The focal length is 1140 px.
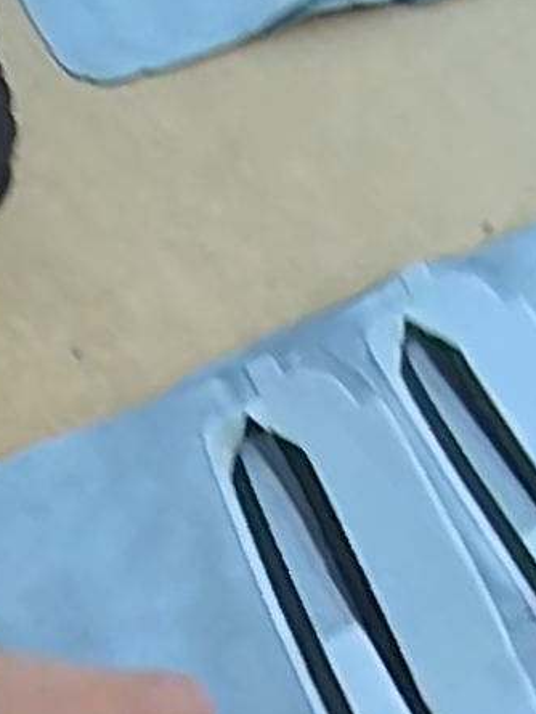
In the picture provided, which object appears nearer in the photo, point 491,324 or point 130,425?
point 130,425

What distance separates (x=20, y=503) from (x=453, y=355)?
0.137 m

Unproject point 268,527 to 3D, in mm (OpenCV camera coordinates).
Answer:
(0, 47, 322)

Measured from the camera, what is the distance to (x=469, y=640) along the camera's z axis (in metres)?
0.317

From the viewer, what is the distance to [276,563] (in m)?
0.319

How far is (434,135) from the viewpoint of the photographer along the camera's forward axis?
388 millimetres

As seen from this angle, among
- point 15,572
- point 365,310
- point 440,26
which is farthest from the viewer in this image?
point 440,26

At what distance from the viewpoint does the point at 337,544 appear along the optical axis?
324mm

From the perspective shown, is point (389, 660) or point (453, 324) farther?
point (453, 324)

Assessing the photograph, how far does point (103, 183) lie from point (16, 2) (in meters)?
0.075

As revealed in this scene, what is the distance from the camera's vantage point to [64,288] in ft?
1.122

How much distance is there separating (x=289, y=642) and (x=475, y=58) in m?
0.213

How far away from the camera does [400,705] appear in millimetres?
312

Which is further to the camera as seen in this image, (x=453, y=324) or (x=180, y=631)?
(x=453, y=324)

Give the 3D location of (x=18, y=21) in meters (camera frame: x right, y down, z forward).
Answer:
(-0.084, -0.113, 0.368)

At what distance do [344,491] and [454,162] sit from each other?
12.6cm

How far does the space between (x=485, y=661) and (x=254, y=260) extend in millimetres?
133

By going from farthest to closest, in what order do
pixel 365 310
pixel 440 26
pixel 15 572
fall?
pixel 440 26 > pixel 365 310 > pixel 15 572

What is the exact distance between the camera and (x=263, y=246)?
361 millimetres

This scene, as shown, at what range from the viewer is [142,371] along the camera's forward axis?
34.0 cm

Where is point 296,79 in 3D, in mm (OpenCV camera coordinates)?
(10, -96, 387)

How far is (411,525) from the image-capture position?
1.069 feet

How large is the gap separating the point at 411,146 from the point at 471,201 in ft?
0.088
